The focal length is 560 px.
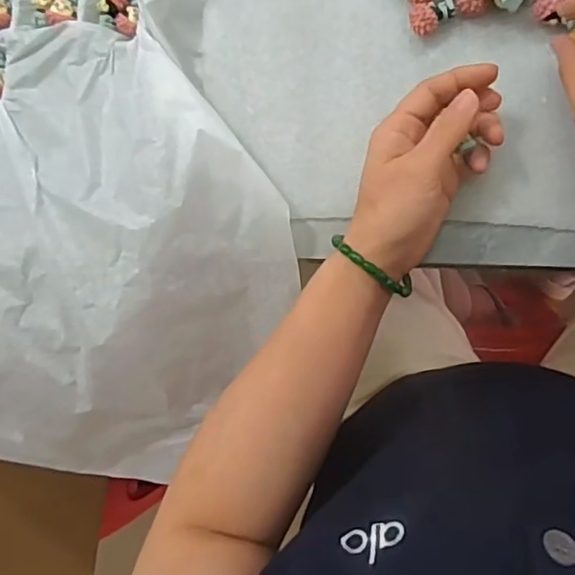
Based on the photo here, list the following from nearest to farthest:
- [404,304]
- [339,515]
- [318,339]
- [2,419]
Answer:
[339,515], [318,339], [2,419], [404,304]

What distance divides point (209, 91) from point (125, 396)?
21.4cm

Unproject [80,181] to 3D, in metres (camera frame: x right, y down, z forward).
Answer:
(-0.130, -0.070, 0.365)

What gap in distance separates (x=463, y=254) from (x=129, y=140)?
0.222 m

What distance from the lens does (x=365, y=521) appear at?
0.851 feet

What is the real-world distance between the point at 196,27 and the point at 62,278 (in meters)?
0.189

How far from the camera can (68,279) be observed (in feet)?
1.233

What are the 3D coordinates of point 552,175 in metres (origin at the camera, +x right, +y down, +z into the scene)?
(0.168, -0.071, 0.330)

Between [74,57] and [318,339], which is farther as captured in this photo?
[74,57]

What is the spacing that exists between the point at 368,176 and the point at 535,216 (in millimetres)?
116

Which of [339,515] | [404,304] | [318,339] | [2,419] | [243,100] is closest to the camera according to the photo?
[339,515]

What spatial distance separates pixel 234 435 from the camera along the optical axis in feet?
1.122

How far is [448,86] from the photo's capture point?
0.985 feet

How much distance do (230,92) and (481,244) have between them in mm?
195

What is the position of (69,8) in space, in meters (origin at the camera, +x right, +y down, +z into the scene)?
(-0.146, -0.189, 0.373)

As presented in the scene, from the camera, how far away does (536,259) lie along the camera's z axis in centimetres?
34.3

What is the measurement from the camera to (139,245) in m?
0.350

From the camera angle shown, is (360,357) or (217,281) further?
(217,281)

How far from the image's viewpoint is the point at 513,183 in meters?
0.336

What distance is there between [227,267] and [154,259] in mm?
48

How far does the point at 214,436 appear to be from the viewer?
350 millimetres

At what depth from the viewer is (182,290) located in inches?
14.65

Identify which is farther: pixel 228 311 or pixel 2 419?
pixel 2 419
